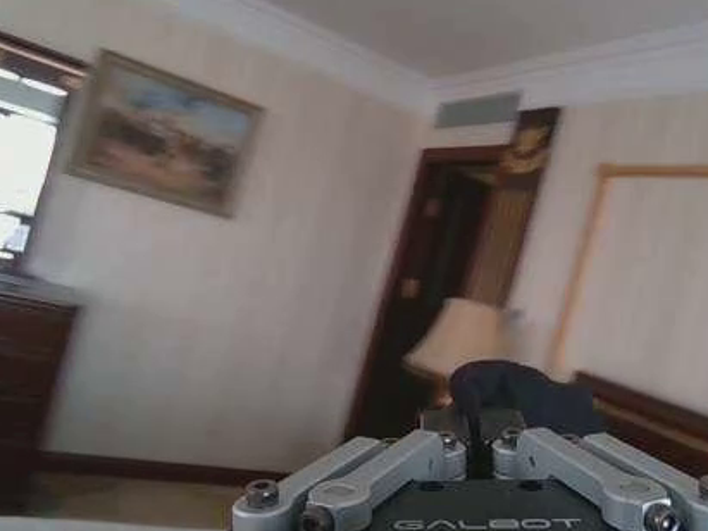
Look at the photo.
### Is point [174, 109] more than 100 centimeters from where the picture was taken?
yes

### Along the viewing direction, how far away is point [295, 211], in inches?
Somewhere near 145.7 inches.

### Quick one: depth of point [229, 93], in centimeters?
I'd say 348.1 centimeters.

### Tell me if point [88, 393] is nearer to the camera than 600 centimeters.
yes

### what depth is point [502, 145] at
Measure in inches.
127.2 inches, roughly.

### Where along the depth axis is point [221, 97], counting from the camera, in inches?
Somewhere near 136.0 inches.

